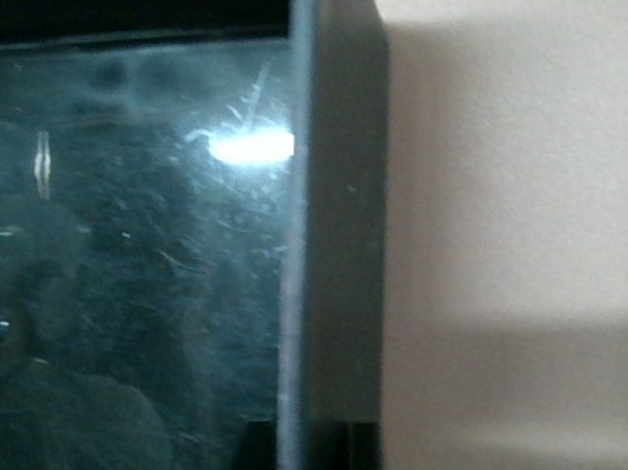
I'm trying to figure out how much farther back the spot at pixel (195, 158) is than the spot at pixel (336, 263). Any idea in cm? The spot at pixel (195, 158) is farther by 8.8 centimetres.
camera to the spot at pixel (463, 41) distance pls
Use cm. Maybe 19.7 centimetres.
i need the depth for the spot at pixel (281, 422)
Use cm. It's about 11.6 centimetres away.
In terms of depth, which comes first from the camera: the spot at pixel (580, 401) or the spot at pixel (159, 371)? The spot at pixel (580, 401) is closer.
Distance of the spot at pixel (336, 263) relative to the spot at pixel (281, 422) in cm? Somewhere around 3.6 centimetres.
